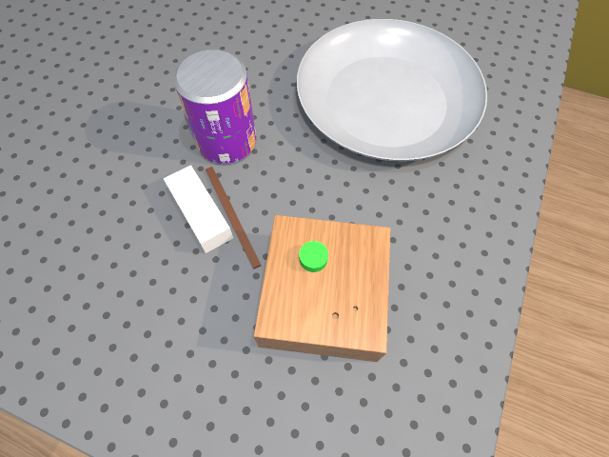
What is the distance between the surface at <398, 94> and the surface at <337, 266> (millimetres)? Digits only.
282
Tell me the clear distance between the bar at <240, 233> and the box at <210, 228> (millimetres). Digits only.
5
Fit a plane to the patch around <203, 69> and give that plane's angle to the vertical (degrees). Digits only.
90
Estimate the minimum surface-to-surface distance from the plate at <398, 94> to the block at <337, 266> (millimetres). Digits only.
95
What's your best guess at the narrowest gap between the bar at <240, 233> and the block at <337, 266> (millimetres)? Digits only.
12
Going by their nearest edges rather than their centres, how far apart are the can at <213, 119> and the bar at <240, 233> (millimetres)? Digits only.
5
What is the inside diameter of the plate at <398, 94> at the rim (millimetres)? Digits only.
235
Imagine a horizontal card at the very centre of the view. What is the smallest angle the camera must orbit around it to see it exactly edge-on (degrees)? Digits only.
64
